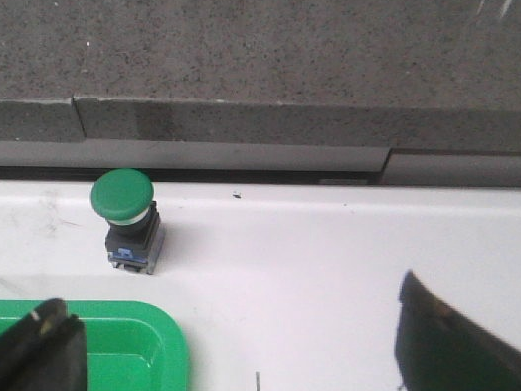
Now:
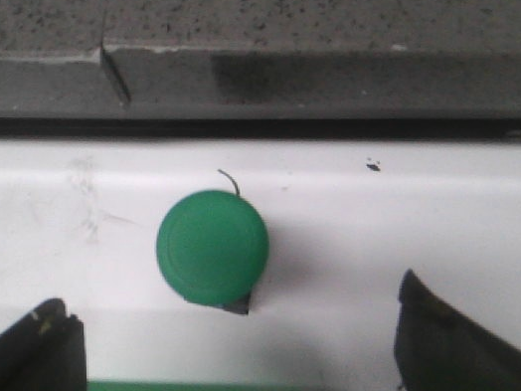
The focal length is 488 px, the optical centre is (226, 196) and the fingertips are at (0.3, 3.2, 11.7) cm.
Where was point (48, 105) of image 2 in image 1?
[37, 137]
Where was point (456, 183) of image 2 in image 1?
[288, 205]
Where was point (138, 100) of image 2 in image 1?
[89, 136]
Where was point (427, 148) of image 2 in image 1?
[270, 187]
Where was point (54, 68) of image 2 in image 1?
[45, 106]
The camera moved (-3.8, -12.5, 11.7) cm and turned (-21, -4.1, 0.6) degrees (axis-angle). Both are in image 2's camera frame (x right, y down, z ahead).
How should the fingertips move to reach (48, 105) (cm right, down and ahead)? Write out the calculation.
Same point in image 1: (37, 137)
Lens distortion: small
Without the rotation = (37, 137) rotated by (21, 4.1, -0.6) degrees = (55, -56)
Disparity in y = -56 - 105 = -161 px
Pixels from centre = -56 - 196 = -252 px
Depth = (focal length × move down - pixels from centre × move ahead) / disparity = (488 × (-12.5) - (-252) × 11.7) / (-161) = (-6100 - (-2948.4)) / (-161) = -3151.6 / (-161) = 19.6 cm
Right of the camera = (x - centre x) × depth / focal length = (48 - 226) × 19.6 / 488 = -7.1 cm
Down from the camera = (y - centre y) × depth / focal length = (105 - 196) × 19.6 / 488 = -3.7 cm
From the fingertips = (right, down, depth) - fingertips = (-7.1, -3.7, 19.6) - (0.3, 3.2, 11.7) = (-7.4, -6.9, 7.9) cm
Between the fingers? no
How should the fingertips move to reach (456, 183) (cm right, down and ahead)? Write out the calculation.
Same point in image 1: (288, 205)
Lens distortion: small
Without the rotation = (288, 205) rotated by (21, 4.1, -0.6) degrees = (329, 17)
Disparity in y = 17 - 183 = -166 px
Pixels from centre = 17 - 196 = -179 px
Depth = (focal length × move down - pixels from centre × move ahead) / disparity = (488 × (-12.5) - (-179) × 11.7) / (-166) = (-6100 - (-2094.3)) / (-166) = -4005.7 / (-166) = 24.1 cm
Right of the camera = (x - centre x) × depth / focal length = (456 - 226) × 24.1 / 488 = 11.4 cm
Down from the camera = (y - centre y) × depth / focal length = (183 - 196) × 24.1 / 488 = -0.6 cm
From the fingertips = (right, down, depth) - fingertips = (11.4, -0.6, 24.1) - (0.3, 3.2, 11.7) = (11.1, -3.8, 12.4) cm
Between the fingers? no
